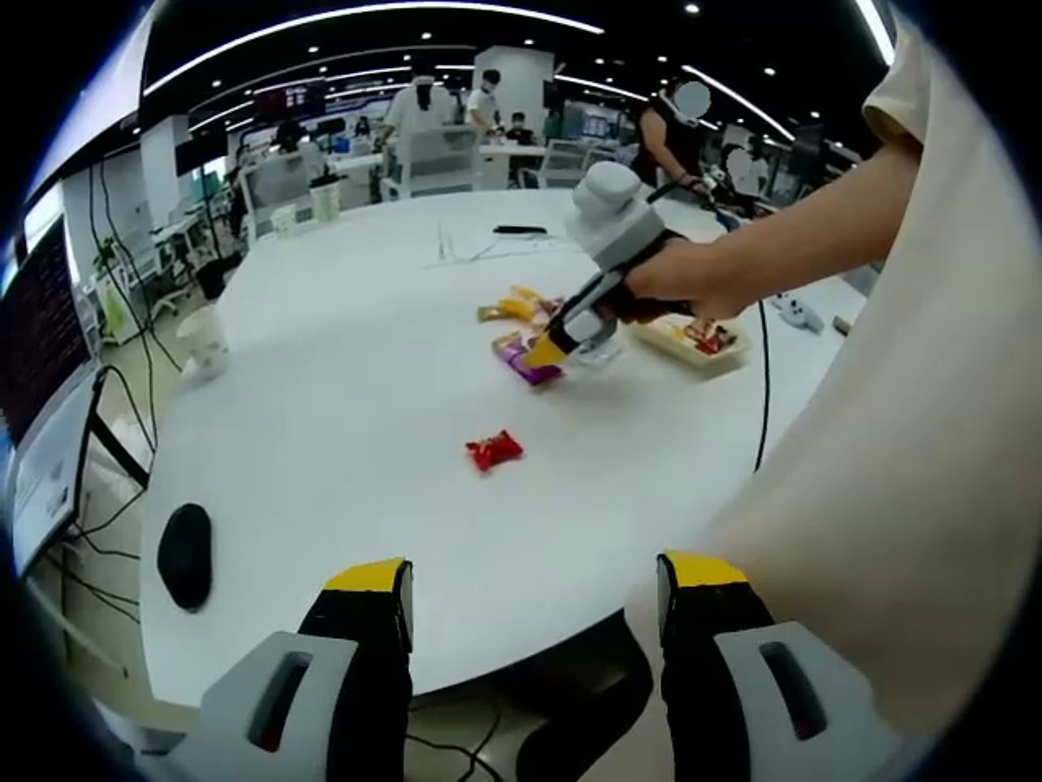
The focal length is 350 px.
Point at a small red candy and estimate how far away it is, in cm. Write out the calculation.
Pixel: (490, 452)
Edges: (473, 459), (515, 440)
Apparent size = √((515 - 473)² + (459 - 440)²) = 46 px
Actual size ≈ 4.0 cm
Depth = focal length × actual size / apparent size = 350 × 4.0 / 46 = 30.4 cm
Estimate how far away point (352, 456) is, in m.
0.284
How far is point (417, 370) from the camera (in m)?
0.370
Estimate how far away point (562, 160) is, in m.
2.524
